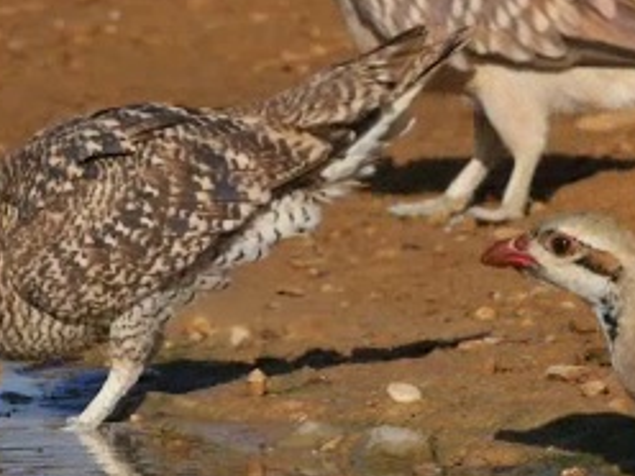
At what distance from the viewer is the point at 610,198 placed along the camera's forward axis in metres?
12.5

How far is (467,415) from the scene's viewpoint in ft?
32.3

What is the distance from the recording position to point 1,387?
36.8 ft

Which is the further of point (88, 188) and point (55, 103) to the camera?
point (55, 103)

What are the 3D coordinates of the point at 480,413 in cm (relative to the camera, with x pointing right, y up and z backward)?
(46, -50, -985)

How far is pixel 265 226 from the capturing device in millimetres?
10393

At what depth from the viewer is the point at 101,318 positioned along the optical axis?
33.4 ft

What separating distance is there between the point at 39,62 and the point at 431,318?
4.49m

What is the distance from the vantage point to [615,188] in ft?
41.5

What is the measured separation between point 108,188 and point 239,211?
15.3 inches

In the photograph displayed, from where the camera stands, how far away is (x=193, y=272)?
10.3 metres

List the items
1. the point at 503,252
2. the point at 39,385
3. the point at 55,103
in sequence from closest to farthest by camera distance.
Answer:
the point at 503,252 → the point at 39,385 → the point at 55,103

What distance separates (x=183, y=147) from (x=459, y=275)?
1783 millimetres

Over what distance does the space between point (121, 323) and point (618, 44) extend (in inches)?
115

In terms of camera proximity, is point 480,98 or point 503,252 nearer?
point 503,252

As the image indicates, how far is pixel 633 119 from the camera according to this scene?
45.2 ft

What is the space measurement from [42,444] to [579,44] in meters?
3.31

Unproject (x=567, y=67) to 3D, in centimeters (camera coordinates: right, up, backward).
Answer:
(90, 62, -1259)

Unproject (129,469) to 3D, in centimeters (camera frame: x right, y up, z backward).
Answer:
(-51, -63, -954)

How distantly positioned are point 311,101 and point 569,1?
92.3 inches

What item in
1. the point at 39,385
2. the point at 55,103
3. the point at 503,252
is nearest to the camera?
the point at 503,252

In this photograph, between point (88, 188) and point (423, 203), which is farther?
point (423, 203)

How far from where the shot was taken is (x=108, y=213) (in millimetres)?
10099
